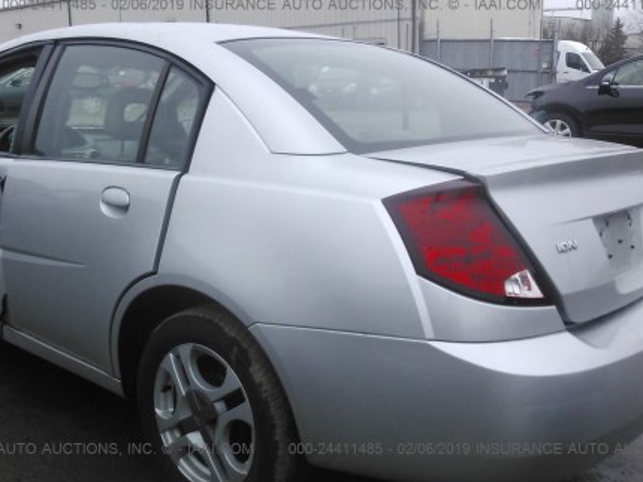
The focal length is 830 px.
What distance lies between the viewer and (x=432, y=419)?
6.81 feet

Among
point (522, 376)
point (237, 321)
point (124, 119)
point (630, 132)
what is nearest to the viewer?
point (522, 376)

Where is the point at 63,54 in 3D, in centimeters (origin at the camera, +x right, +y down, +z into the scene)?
(-102, -74, 324)

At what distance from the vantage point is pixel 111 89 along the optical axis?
3.04m

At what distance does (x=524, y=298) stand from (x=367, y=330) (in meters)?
0.40

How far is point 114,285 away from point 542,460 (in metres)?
1.45

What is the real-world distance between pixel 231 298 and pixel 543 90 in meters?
10.8

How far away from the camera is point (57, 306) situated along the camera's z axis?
2.99m

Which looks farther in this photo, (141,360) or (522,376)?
(141,360)

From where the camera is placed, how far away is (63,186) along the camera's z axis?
9.62ft

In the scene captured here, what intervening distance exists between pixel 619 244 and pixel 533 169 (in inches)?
16.1

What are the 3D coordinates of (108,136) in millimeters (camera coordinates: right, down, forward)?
(-777, -379, 2994)

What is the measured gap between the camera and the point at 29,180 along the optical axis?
10.2 feet

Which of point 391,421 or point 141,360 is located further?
point 141,360

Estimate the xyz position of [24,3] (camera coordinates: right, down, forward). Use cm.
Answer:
(-1414, -1129, 3908)

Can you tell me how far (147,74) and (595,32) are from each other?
169 ft

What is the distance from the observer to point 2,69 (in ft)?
11.8

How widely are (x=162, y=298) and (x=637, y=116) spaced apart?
31.6 feet

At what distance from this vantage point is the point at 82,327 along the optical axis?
2.91 metres

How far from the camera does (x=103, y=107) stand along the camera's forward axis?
3.06 metres

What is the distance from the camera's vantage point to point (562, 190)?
236cm

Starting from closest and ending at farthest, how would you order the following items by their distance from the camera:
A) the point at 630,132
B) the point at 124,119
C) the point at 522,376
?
the point at 522,376 → the point at 124,119 → the point at 630,132

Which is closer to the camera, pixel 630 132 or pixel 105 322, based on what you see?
pixel 105 322
